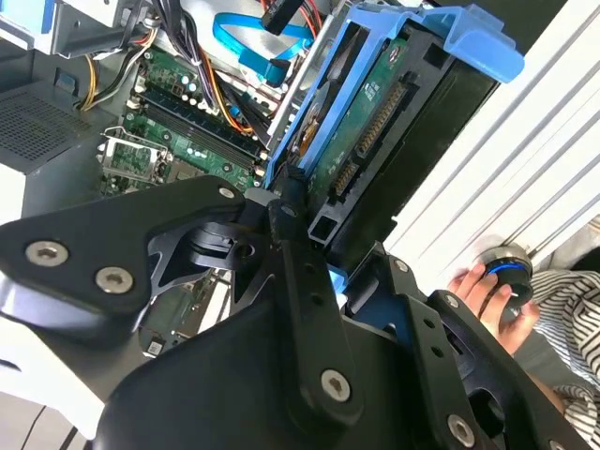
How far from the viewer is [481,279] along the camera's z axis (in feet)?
1.528

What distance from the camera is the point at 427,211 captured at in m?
0.460

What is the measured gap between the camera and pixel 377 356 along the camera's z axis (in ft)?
0.285

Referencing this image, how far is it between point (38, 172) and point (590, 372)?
0.925m

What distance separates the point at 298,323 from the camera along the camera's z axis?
7.5cm

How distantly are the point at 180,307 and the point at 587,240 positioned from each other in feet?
2.477

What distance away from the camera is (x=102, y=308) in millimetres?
63

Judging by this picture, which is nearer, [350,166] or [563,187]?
[350,166]

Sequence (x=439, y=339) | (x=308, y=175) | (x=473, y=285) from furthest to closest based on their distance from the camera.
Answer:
(x=473, y=285) → (x=308, y=175) → (x=439, y=339)

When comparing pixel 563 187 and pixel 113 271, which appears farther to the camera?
pixel 563 187

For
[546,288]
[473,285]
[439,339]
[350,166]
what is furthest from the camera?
[546,288]

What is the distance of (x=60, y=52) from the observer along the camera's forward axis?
24.7cm

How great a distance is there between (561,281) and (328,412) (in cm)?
83.4

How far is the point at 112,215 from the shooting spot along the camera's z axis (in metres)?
0.083

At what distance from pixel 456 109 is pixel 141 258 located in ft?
0.303

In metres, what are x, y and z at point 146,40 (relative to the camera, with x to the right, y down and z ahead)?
(-0.144, -0.171, 0.347)

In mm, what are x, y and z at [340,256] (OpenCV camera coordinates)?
(15, 12, 133)

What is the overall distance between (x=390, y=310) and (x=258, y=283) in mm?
39

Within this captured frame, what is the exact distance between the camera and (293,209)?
127 mm

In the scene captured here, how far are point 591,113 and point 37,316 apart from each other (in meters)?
0.487

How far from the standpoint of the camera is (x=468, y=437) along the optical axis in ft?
0.224

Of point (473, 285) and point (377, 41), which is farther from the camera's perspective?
point (473, 285)

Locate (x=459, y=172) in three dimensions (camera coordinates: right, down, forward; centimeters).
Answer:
(18.7, -5.7, 42.9)
